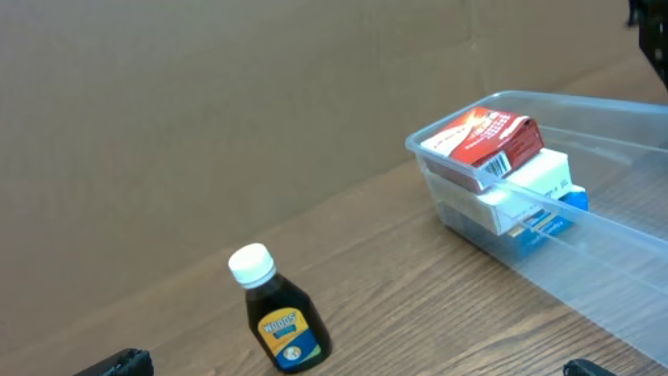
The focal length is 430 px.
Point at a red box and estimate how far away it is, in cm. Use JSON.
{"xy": [492, 141], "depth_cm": 34.6}
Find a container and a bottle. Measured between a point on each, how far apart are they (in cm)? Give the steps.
Container: pixel (659, 263), depth ≈ 20.7 cm
Bottle: pixel (288, 328), depth ≈ 32.6 cm
Gap in the image plane ≈ 20.9 cm
Depth gap = 32.6 − 20.7 = 11.9 cm
Straight-line distance = √(gap in the image plane² + depth gap²) = √(20.9² + 11.9²) = 24.1 cm
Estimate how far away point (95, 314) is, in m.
0.586
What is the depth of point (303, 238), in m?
0.554
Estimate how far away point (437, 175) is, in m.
0.396
